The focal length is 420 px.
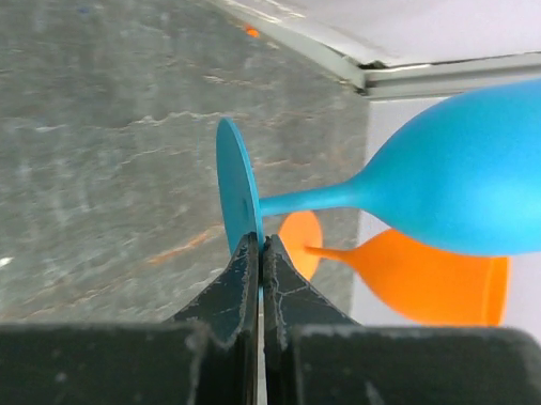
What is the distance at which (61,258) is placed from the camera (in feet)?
0.693

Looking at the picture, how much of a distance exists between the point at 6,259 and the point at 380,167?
0.175 meters

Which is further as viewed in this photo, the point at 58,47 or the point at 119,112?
the point at 119,112

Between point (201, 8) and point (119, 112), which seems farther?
point (201, 8)

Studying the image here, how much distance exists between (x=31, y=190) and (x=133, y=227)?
0.061 meters

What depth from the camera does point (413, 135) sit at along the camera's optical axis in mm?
178

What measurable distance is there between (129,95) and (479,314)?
0.808 feet

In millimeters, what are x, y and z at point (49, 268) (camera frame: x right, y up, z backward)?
(-111, -33, -207)

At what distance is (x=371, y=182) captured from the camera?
0.178 metres

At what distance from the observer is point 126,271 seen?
24.2cm

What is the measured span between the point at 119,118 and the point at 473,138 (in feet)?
0.585

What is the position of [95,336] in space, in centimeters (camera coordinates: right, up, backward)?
(-1.4, -1.1, -3.4)

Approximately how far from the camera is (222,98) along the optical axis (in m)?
0.294

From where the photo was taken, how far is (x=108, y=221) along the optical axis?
23.1 cm

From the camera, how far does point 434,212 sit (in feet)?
0.551

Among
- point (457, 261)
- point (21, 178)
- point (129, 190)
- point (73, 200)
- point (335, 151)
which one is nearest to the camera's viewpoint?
point (21, 178)

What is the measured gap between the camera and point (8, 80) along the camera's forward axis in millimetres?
185

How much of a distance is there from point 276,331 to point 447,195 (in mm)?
119

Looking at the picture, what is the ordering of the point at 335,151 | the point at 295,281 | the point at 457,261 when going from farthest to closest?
the point at 335,151, the point at 457,261, the point at 295,281

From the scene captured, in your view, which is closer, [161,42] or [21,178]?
[21,178]

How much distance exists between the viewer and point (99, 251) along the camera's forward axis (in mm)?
228

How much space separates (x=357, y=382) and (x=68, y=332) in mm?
24

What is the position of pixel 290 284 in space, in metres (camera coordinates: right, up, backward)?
(0.005, -0.020, -0.099)
